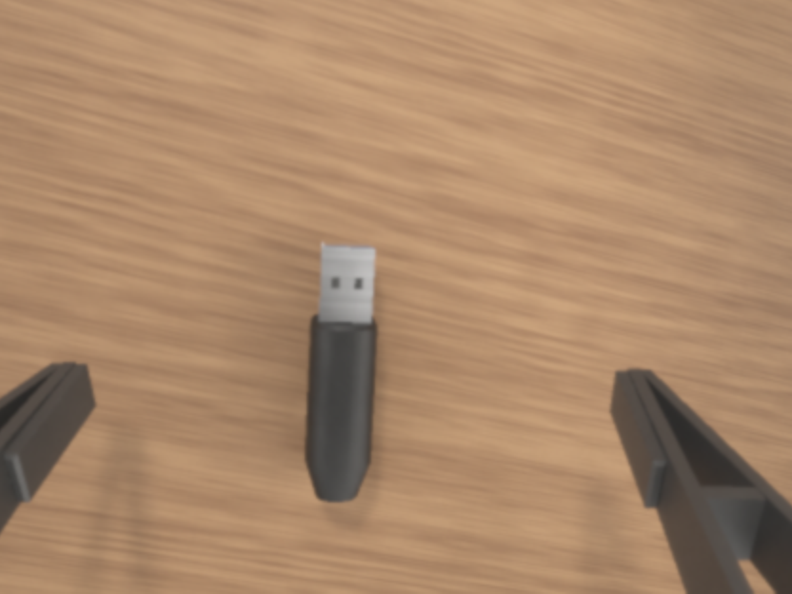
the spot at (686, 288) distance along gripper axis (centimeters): 3
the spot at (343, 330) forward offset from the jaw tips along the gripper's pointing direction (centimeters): 1
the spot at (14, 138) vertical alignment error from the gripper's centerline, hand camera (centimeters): 3 up
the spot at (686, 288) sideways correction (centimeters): 6 to the right
